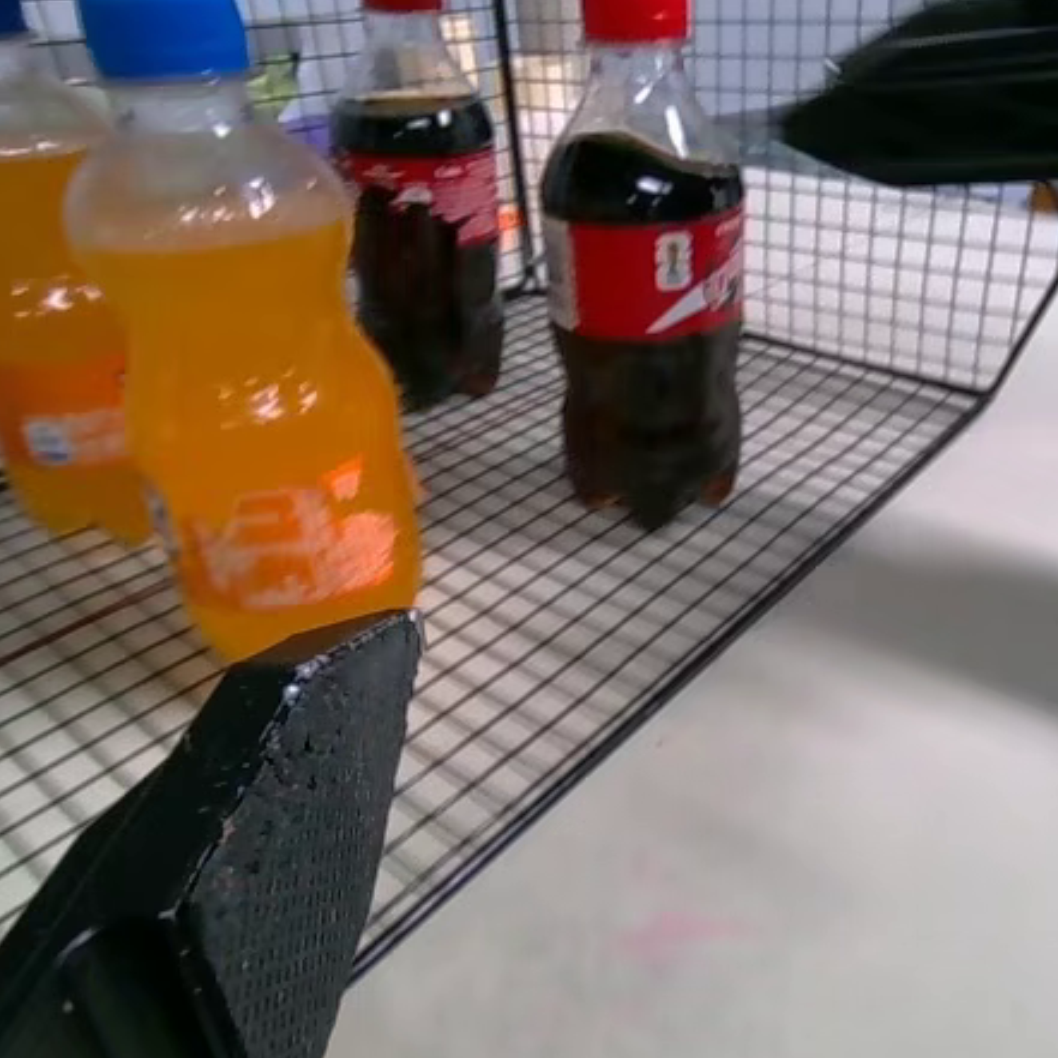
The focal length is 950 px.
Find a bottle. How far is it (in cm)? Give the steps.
Pixel: (207, 219)
Opposite edges: (128, 334), (345, 272)
Span in the image = √((345 - 128)² + (334 - 272)²) = 226 px
Real span ≈ 4.7 cm
Depth = focal length × real span / span in the image = 950 × 4.7 / 226 = 19.8 cm
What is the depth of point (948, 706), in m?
0.247
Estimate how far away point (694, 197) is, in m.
0.261
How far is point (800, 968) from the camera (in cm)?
18.7
